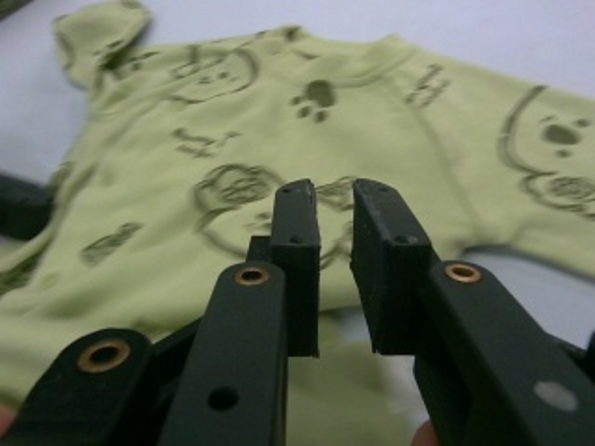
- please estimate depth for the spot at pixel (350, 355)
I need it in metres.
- 0.149 m
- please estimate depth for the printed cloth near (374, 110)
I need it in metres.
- 0.227 m
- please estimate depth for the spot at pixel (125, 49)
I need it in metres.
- 0.318 m
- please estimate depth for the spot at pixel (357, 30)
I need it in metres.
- 0.278 m
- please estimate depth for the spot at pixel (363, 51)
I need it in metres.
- 0.262 m
